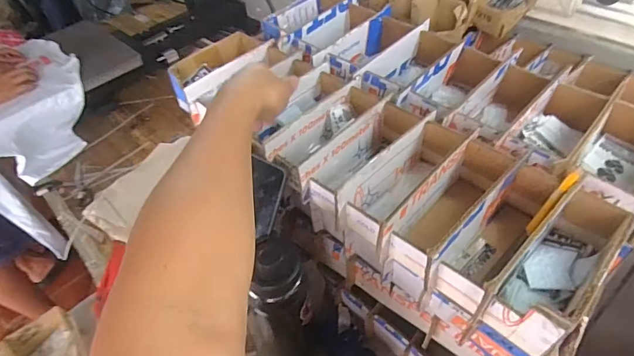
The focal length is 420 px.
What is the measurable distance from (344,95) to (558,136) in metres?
0.285

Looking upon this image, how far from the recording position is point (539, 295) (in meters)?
0.402

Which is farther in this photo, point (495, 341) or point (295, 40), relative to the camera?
point (295, 40)

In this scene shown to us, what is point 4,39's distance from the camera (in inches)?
61.30

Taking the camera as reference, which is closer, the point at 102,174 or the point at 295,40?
the point at 295,40

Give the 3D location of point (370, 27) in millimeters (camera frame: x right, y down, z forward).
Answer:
(90, -254, 700)

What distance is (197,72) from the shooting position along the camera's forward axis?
682 millimetres

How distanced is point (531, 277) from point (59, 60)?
128.1 cm

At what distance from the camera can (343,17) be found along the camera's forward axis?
749mm

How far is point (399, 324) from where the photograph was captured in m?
0.589

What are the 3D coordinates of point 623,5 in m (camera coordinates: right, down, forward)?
(0.574, -0.323, 0.777)

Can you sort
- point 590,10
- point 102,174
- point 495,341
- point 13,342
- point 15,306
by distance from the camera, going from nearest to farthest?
1. point 495,341
2. point 13,342
3. point 590,10
4. point 102,174
5. point 15,306

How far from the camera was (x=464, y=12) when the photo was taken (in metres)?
0.692

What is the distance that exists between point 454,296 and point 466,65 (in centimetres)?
37.5

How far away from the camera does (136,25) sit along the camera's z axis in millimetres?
1544

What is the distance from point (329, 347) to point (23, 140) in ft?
2.925

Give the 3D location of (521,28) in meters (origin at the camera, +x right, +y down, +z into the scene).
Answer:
(0.391, -0.286, 0.794)

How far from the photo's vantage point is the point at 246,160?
0.359 meters

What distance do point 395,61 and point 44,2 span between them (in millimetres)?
1499

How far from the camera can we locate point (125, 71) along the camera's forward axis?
1198 millimetres

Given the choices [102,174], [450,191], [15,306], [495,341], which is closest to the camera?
[495,341]

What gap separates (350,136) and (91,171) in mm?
790
